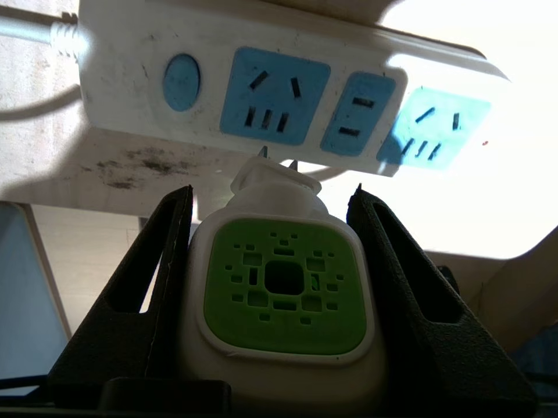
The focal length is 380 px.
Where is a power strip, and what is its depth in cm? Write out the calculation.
Pixel: (239, 76)
Opposite edges: (84, 48), (486, 116)
Apparent size = sqrt((486 - 84)**2 + (116 - 48)**2) = 408 px
Actual size ~ 16.9 cm
Depth = focal length * actual size / apparent size = 380 * 16.9 / 408 = 15.7 cm
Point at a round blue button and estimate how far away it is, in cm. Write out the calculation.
Pixel: (182, 80)
Opposite edges: (181, 54), (181, 111)
Apparent size = 111 - 54 = 57 px
Actual size ~ 2.2 cm
Depth = focal length * actual size / apparent size = 380 * 2.2 / 57 = 14.7 cm
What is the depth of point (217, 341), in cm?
7.7
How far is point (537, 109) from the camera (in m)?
0.180
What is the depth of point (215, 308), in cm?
8.2
